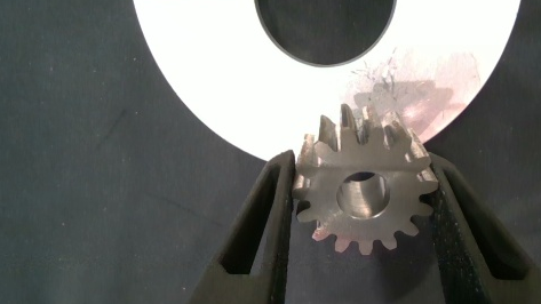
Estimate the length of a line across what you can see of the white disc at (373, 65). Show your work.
True span ~ 13.5 cm
Endpoints: (159, 65), (494, 65)
Span in the image = 494 - 159 = 335 px
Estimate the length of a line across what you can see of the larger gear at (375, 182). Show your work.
True span ~ 3.9 cm
Endpoints: (298, 173), (435, 189)
Span in the image = sqrt((435 - 298)**2 + (189 - 173)**2) = 138 px
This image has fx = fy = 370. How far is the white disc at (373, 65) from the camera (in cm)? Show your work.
Distance = focal length * true span / span in the image = 370 * 13.5 / 335 = 14.9 cm
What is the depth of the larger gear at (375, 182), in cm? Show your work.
Distance = focal length * true span / span in the image = 370 * 3.9 / 138 = 10.5 cm
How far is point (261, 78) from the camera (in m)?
0.15
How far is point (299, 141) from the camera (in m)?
0.16
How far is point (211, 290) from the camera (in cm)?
7.3
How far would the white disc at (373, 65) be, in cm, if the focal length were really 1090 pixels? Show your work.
Distance = focal length * true span / span in the image = 1090 * 13.5 / 335 = 43.9 cm
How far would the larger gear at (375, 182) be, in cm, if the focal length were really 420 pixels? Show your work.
Distance = focal length * true span / span in the image = 420 * 3.9 / 138 = 11.9 cm
